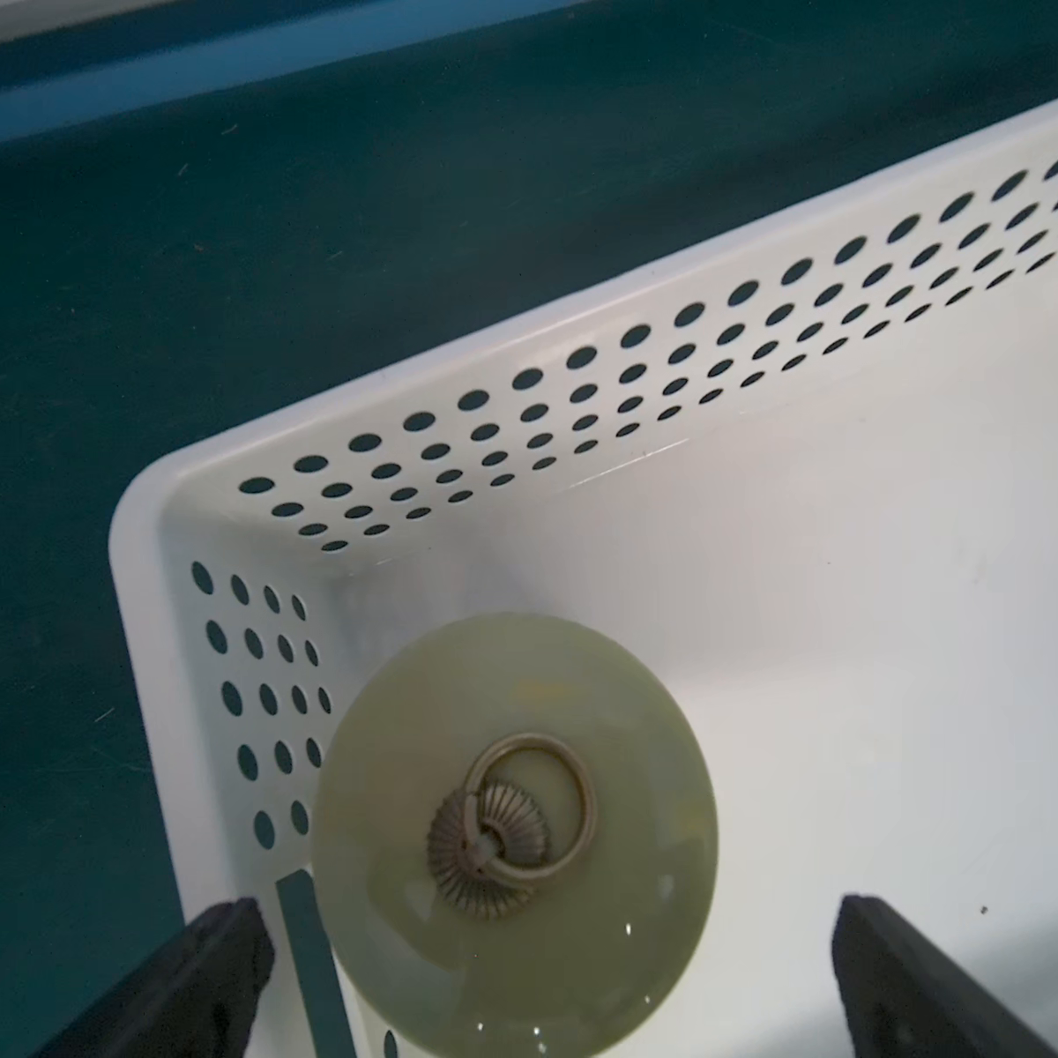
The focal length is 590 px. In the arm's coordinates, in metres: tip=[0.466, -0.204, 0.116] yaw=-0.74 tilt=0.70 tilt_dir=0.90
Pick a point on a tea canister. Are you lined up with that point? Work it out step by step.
Tea canister: at (515, 823)
Where the gripper would land if it went straight down: (554, 898)
Error right in the image ≈ -0.007 m
Error up in the image ≈ 0.012 m
Image right, in the arm's axes = (cos(yaw), sin(yaw)) = (cos(-0.74), sin(-0.74)) = (0.738, -0.674)
Image up, in the arm's axes = (-sin(yaw), cos(yaw)) = (0.674, 0.738)
Move = error right · image right + error up · image up = -0.007 · (0.738, -0.674) + 0.012 · (0.674, 0.738) = (0.003, 0.014) m
Target = tip + move = (0.466, -0.204) + (0.003, 0.014) = (0.469, -0.190) m
Length of the move = √(0.003² + 0.014²) = 0.014 m
Lined up (within 0.02 m)? 0.014 < 0.02, so yes
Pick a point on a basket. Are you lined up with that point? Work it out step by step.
Basket: at (634, 365)
Where the gripper would land if it went straight down: (554, 898)
Error right in the image ≈ 0.020 m
Error up in the image ≈ 0.114 m
Image right, in the arm's axes = (cos(yaw), sin(yaw)) = (cos(-0.74), sin(-0.74)) = (0.738, -0.674)
Image up, in the arm's axes = (-sin(yaw), cos(yaw)) = (0.674, 0.738)
Move = error right · image right + error up · image up = 0.020 · (0.738, -0.674) + 0.114 · (0.674, 0.738) = (0.092, 0.071) m
Target = tip + move = (0.466, -0.204) + (0.092, 0.071) = (0.558, -0.133) m
Length of the move = √(0.092² + 0.071²) = 0.116 m
Lined up (within 0.02 m)? 0.116 ≥ 0.02, so no
